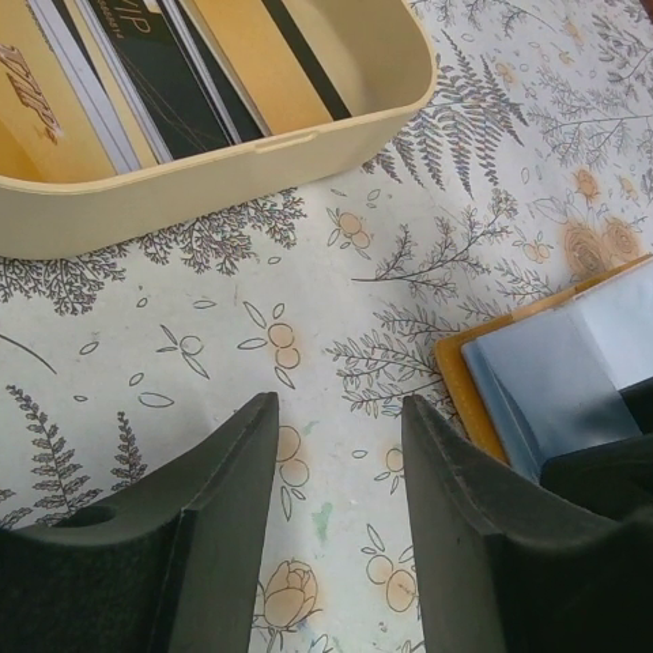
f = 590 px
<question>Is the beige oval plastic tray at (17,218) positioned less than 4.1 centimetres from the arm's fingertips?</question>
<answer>No</answer>
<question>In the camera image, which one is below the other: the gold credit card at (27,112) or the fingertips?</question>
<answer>In the camera image, the fingertips are below the gold credit card at (27,112).</answer>
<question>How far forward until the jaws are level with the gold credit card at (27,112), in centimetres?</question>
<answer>Estimated 6.0 centimetres.</answer>
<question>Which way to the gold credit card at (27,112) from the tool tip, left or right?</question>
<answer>That's left.</answer>
